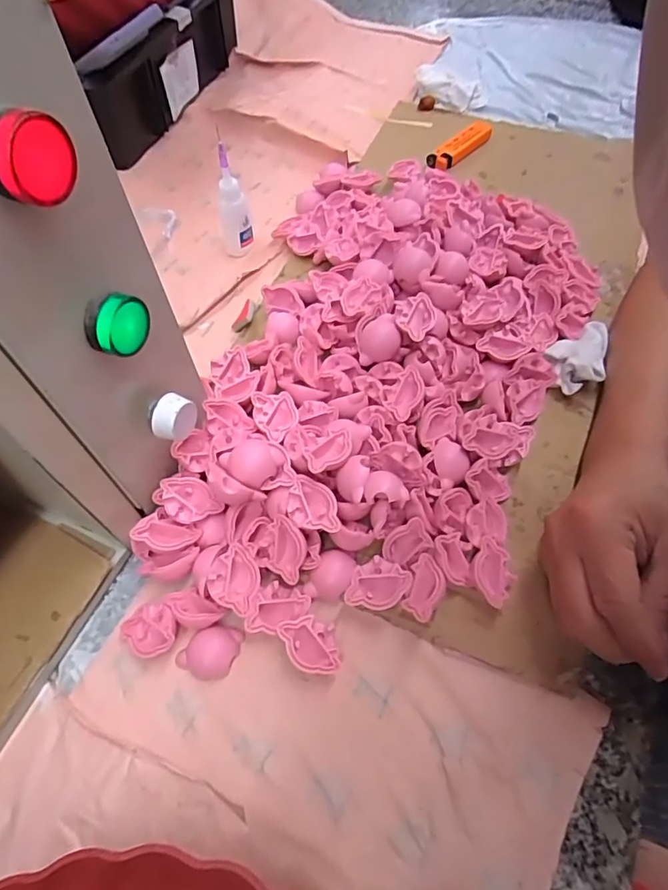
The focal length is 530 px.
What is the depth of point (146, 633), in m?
0.29
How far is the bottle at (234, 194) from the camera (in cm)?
43.8
